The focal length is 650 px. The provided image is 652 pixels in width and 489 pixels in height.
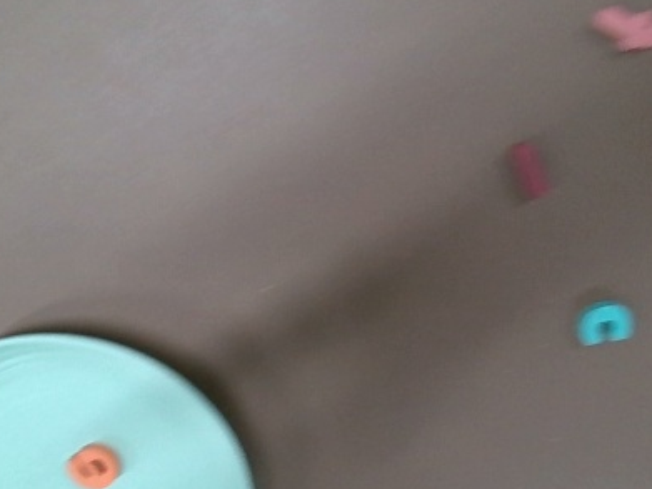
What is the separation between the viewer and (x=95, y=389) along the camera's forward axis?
1.073 ft

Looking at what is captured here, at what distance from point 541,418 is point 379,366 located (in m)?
0.098

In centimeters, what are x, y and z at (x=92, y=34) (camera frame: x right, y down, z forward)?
(-10.7, -9.6, 30.2)

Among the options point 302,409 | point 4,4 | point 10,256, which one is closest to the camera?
point 4,4

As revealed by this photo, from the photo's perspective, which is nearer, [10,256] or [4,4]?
[4,4]

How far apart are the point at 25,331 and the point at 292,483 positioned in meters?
0.166

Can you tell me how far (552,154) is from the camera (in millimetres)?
329

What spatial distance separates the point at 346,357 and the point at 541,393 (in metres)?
0.111

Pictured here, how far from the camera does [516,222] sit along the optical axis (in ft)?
1.096

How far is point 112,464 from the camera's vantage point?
0.334 m

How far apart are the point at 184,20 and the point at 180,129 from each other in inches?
1.89

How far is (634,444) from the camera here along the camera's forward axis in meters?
0.364

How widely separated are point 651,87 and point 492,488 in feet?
0.746

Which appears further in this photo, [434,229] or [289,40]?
[434,229]

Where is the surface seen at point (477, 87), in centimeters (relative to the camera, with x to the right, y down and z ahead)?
(7.2, -7.4, 32.0)

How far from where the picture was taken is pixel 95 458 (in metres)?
0.333

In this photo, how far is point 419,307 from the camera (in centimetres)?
33.9

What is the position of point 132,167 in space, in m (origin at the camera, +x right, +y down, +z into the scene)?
(-0.094, -0.037, 0.315)

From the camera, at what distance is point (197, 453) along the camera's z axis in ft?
1.095

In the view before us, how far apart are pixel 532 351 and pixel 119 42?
0.260 m

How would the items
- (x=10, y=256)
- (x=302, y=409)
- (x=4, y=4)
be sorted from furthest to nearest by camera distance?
(x=302, y=409)
(x=10, y=256)
(x=4, y=4)

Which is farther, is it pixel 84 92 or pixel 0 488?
pixel 0 488

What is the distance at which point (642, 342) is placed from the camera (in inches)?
13.87
